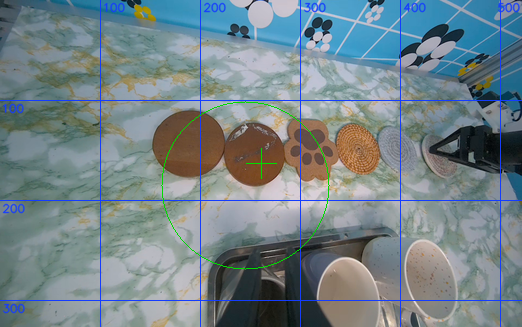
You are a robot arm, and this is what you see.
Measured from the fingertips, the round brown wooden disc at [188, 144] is 25.7 centimeters away.
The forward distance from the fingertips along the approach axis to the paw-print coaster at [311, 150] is 26.4 centimeters.
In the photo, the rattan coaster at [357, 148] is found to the right of the gripper.
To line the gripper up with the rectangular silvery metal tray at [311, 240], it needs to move 6.8 centimeters right.
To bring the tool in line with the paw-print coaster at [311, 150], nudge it right.
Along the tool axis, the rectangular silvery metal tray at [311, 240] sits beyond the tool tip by 15.0 centimeters.
